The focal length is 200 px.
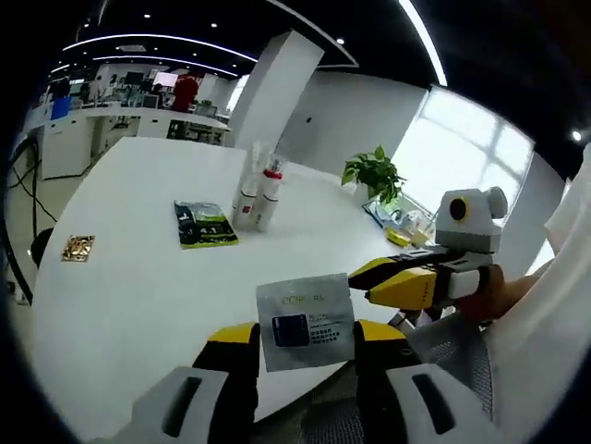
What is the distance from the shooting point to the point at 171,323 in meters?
0.174

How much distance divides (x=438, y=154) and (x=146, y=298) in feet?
9.146

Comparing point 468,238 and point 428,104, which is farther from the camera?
point 428,104

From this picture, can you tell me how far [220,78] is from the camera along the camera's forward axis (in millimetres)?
4129

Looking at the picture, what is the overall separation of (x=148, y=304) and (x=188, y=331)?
0.212 feet

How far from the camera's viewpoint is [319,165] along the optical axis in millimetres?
3064

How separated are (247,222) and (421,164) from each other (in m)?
2.495

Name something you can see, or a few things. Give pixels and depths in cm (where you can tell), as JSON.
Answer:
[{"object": "mesh chair", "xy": [452, 356]}, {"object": "white table", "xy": [138, 286]}, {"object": "silver sachet", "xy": [305, 318], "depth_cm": 10.3}, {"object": "small gold sachet", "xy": [78, 247]}, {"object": "potted plant", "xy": [374, 176], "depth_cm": 103.1}, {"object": "dark green sachet", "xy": [205, 224], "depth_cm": 35.6}]

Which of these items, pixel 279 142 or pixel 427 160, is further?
pixel 279 142

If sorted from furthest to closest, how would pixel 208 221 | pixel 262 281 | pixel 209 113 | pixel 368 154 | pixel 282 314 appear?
pixel 209 113
pixel 368 154
pixel 208 221
pixel 262 281
pixel 282 314

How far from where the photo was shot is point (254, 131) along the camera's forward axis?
2.497 m

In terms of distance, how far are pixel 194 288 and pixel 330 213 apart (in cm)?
59.4

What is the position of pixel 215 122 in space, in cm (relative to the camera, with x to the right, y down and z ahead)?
(-126.1, -158.1, 223.7)

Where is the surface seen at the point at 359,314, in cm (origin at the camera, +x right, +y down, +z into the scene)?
(10.3, 15.0, 33.1)

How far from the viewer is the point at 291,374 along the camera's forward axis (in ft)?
0.626

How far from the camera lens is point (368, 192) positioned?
1.070 meters

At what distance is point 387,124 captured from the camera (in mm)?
2283

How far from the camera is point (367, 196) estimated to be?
3.581ft
